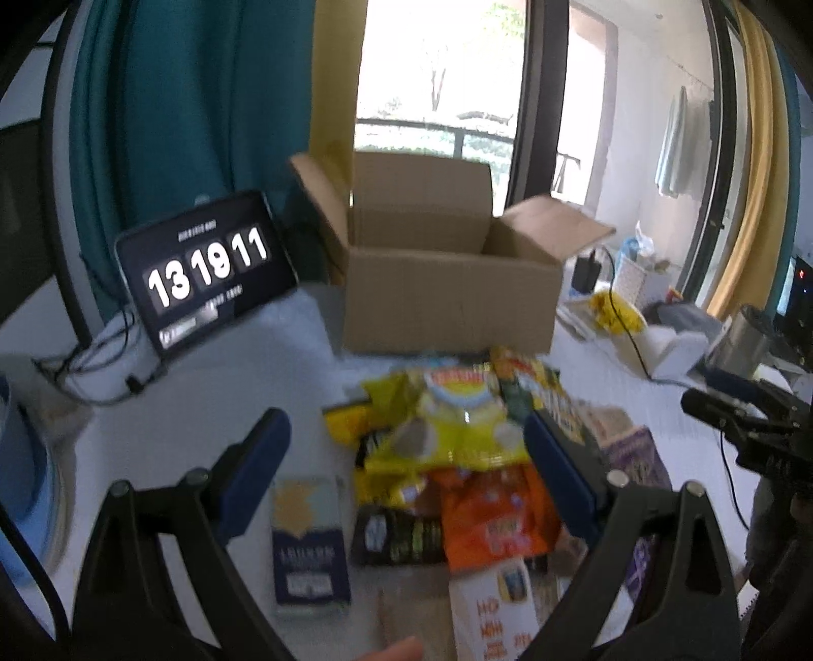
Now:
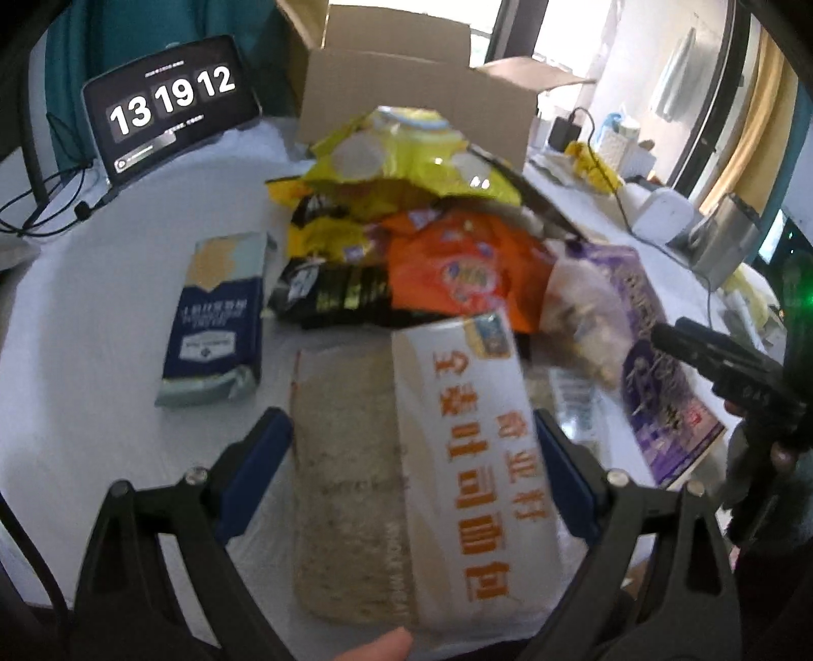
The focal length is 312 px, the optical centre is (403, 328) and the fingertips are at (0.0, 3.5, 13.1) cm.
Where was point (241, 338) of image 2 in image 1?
[335, 580]
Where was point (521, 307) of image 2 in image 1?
[542, 533]
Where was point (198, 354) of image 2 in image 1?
[303, 591]
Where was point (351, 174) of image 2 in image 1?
[412, 458]
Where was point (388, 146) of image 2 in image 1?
[442, 432]
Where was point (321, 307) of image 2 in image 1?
[394, 557]
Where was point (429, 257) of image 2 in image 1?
[475, 522]
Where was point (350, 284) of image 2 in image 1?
[414, 534]
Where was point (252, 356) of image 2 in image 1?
[345, 594]
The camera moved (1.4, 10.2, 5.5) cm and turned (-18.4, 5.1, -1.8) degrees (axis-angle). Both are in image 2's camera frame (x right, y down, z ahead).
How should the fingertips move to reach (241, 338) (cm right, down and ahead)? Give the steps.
Match in image 1: (335, 580)
Lens distortion: too large to triangulate
Depth by eye: about 13.3 cm
Right of the camera: about -7.6 cm
Down from the camera: about 0.5 cm
From the fingertips = (right, down, depth) - fingertips = (-7.6, 0.5, 13.3) - (0.0, 3.5, 13.1) = (-7.6, -3.0, 0.2) cm
Between the fingers? no
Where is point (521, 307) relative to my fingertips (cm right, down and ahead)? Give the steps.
Match in image 1: (542, 533)
Lens distortion: too large to triangulate
Depth by eye: about 16.4 cm
Right of the camera: about 6.5 cm
Down from the camera: about -1.1 cm
From the fingertips = (right, down, depth) - fingertips = (6.5, -1.1, 16.4) - (0.0, 3.5, 13.1) = (6.5, -4.6, 3.3) cm
Between the fingers? no
